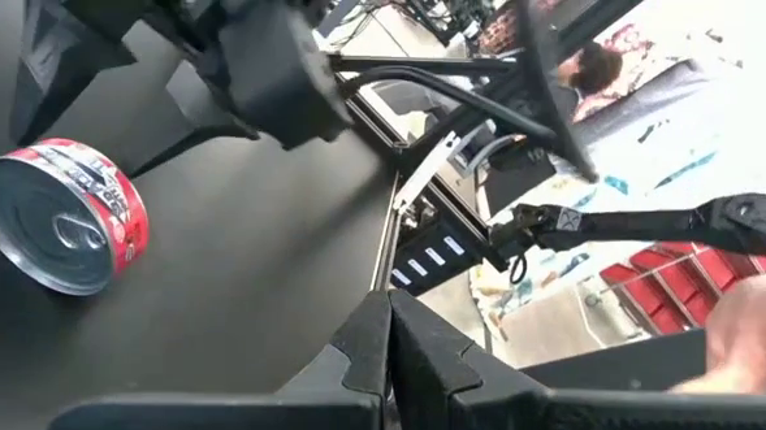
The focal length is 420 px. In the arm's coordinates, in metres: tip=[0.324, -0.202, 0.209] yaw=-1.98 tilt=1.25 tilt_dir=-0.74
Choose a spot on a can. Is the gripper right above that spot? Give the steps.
Can: at (59, 207)
Where the gripper would land: below the picture
Offset right in the picture ≈ -0.081 m
Offset up in the picture ≈ 0.112 m
Picture right, in the arm's axes = (cos(yaw), sin(yaw)) = (cos(-1.98), sin(-1.98)) = (-0.398, -0.917)
Picture up, in the arm's axes = (-sin(yaw), cos(yaw)) = (0.917, -0.398)
Move = offset right * picture right + offset up * picture up = -0.081 * (-0.398, -0.917) + 0.112 * (0.917, -0.398) = (0.135, 0.030) m
New position = tip + move = (0.324, -0.202) + (0.135, 0.030) = (0.459, -0.172) m
Distance to move = sqrt(0.135^2 + 0.030^2) = 0.138 m
Lined up (within 0.02 m)? 0.138 >= 0.02, so no
